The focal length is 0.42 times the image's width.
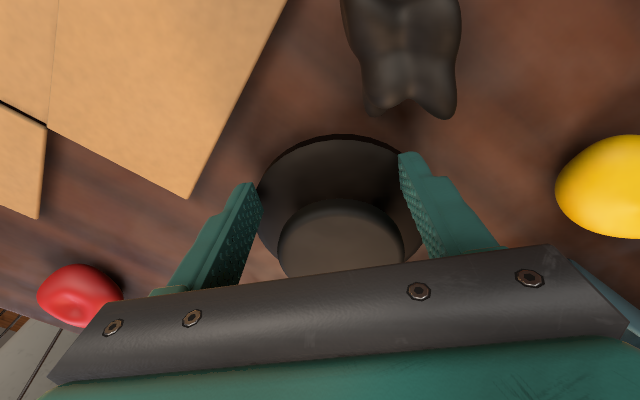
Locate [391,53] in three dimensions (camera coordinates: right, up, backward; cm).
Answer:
(2.6, 5.3, -10.2)

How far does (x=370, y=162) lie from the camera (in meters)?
0.145

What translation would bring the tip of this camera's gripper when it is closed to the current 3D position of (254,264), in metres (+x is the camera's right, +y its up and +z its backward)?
(-0.053, -0.057, -0.061)

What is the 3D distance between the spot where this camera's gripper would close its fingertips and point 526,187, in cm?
11.5

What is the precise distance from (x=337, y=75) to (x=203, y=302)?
11.3cm

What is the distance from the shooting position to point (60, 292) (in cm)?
21.3

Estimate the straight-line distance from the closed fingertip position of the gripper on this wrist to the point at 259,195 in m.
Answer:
0.041

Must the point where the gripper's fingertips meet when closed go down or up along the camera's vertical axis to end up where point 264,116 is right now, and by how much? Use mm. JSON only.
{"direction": "up", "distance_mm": 35}

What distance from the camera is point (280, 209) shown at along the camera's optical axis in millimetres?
166

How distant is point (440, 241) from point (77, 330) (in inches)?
14.55

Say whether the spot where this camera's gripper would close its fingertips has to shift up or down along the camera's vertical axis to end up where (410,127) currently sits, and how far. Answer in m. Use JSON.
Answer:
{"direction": "up", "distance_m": 0.029}

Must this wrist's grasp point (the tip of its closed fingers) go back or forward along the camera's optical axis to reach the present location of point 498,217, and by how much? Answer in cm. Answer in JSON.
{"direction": "forward", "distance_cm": 2.2}

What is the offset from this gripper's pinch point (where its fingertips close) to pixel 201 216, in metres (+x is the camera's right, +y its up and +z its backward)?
(-0.083, -0.020, -0.037)

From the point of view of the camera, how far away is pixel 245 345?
5.6cm

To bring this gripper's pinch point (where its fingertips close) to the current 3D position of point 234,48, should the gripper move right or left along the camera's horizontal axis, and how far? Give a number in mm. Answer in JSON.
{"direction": "left", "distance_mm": 41}

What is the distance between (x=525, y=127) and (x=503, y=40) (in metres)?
0.045

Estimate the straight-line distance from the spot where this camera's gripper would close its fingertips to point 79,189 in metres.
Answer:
0.163

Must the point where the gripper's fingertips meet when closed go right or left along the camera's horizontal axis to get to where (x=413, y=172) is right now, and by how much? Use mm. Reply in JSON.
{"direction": "right", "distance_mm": 37}

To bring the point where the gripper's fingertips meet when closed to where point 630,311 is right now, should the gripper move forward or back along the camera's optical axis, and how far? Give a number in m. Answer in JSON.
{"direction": "forward", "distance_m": 0.025}

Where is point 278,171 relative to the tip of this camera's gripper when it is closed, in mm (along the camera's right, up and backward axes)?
(-26, 7, -1)
